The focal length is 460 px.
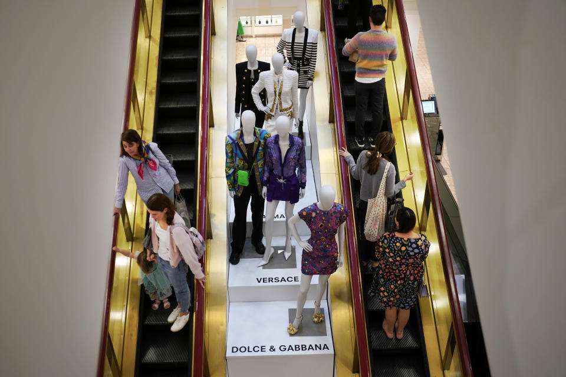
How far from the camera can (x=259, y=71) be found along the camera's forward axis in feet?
18.5

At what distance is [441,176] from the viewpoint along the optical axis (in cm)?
796

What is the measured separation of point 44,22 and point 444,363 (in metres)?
4.25

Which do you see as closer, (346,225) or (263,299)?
(346,225)

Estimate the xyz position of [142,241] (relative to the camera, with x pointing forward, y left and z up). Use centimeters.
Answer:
(480, 148, -56)

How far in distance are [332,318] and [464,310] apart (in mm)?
2049

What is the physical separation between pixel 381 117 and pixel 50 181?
11.6ft

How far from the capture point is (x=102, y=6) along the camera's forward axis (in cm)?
418

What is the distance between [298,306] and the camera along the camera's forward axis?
479 centimetres

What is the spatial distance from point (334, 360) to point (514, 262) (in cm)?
216

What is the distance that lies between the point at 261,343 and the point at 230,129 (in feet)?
9.97

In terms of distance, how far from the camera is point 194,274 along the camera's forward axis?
4.05 m

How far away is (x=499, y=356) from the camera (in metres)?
3.97

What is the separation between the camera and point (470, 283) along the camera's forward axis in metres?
5.72

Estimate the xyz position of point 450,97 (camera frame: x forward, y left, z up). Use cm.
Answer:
(441, -163, 88)

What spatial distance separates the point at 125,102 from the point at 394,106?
120 inches

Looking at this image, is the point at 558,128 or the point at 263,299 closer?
the point at 558,128

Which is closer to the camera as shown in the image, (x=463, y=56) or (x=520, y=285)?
(x=520, y=285)

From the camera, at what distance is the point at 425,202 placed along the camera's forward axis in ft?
14.9

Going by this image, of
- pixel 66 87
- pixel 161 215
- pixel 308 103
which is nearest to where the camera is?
pixel 66 87

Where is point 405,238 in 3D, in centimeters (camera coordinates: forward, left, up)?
(377, -101, -41)

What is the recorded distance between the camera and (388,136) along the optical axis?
4.04 meters

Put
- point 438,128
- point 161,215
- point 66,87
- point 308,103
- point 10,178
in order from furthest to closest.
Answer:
point 438,128
point 308,103
point 161,215
point 66,87
point 10,178
